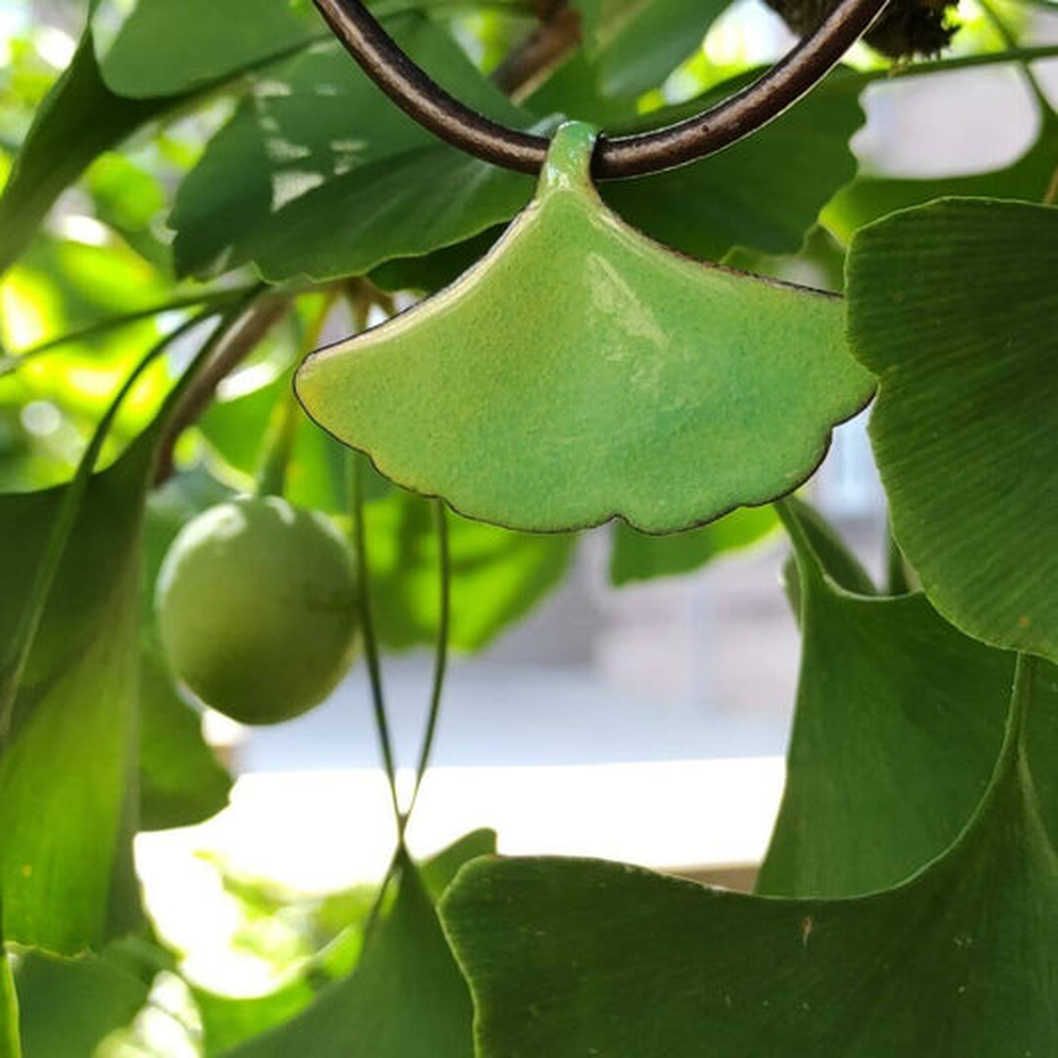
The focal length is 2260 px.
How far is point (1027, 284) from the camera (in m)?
0.17
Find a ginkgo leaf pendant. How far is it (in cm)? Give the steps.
Location: (594, 378)
Endpoints: (296, 382), (868, 374)
Span in pixels = √((868 − 296)² + (382 − 374)²) = 572 px
Real span ≈ 4.3 cm
Depth = focal length × real span ÷ span in pixels = 2260 × 4.3 ÷ 572 = 17.0 cm
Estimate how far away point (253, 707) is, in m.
0.26
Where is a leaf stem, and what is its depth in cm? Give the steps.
Location: (370, 632)
Endpoints: (350, 453), (401, 846)
Span in pixels = √((401 − 350)² + (846 − 453)²) = 396 px
Real span ≈ 4.6 cm
Depth = focal length × real span ÷ span in pixels = 2260 × 4.6 ÷ 396 = 26.3 cm
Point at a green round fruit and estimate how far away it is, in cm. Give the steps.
Location: (259, 608)
Endpoints: (247, 499), (272, 723)
Span in pixels = √((272 − 247)² + (723 − 499)²) = 225 px
Real span ≈ 2.6 cm
Depth = focal length × real span ÷ span in pixels = 2260 × 2.6 ÷ 225 = 26.1 cm
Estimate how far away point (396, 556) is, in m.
0.35
